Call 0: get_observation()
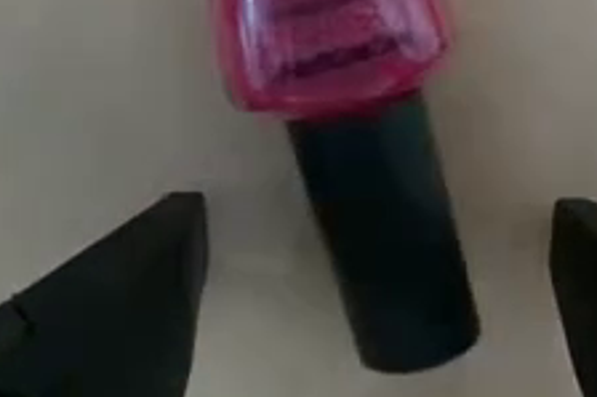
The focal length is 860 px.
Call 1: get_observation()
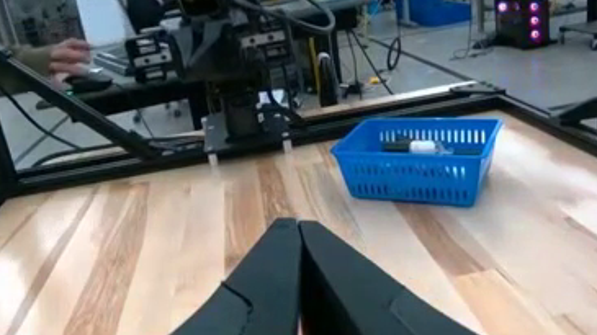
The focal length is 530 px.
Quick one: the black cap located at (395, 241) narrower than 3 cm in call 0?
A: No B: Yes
B
